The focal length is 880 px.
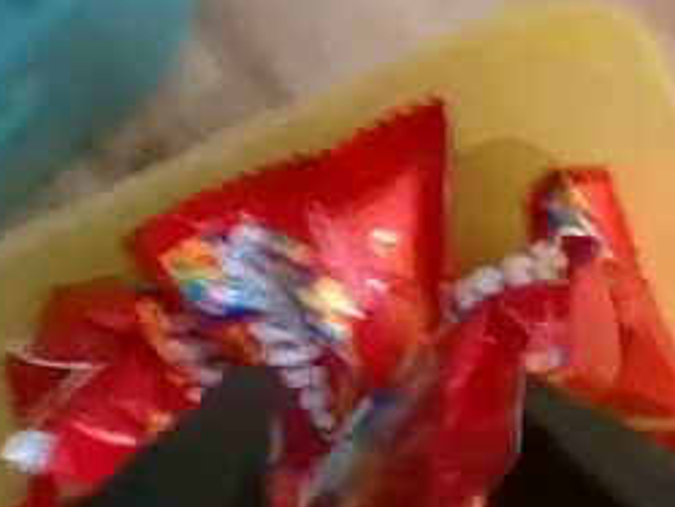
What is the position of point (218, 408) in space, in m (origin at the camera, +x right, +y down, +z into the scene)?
(-0.012, 0.016, 0.088)

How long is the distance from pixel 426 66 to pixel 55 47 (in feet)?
0.308

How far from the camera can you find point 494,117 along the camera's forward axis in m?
0.212

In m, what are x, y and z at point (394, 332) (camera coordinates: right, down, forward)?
(0.009, 0.013, 0.149)

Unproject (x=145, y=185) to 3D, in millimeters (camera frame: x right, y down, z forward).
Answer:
(-49, -17, 223)

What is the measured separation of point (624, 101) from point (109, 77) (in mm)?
118

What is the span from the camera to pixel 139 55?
0.644 feet

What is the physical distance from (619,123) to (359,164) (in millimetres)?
83

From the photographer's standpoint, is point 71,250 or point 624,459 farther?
point 71,250

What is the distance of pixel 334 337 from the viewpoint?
0.486 feet

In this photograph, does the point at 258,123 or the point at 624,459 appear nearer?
the point at 624,459

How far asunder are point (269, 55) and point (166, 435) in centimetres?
15.6

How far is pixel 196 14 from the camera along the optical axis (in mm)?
224

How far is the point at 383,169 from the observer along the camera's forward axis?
6.01 inches

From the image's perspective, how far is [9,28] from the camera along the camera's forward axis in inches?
9.11

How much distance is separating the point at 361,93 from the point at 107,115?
0.063 meters

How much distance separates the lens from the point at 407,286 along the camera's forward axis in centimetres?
15.0

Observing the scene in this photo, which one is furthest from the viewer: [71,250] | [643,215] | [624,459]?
[71,250]

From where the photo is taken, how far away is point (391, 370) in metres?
0.147

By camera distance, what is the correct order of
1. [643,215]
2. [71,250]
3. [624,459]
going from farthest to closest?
1. [71,250]
2. [643,215]
3. [624,459]

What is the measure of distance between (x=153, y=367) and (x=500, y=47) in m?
0.114

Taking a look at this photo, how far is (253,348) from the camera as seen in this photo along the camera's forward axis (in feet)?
0.495
